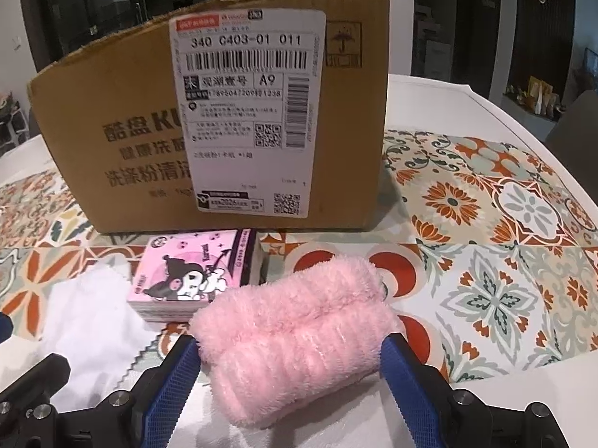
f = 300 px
After turning this image 90 degrees to the right, is the pink cartoon tissue pack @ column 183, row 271 in the bottom or top half? -> Top
If the cloth @ column 90, row 326 were pushed sideways toward the image's middle, would it go left or right? -> Right
If you stood in front of the camera looking at it, would the pink cartoon tissue pack be on your left? -> No
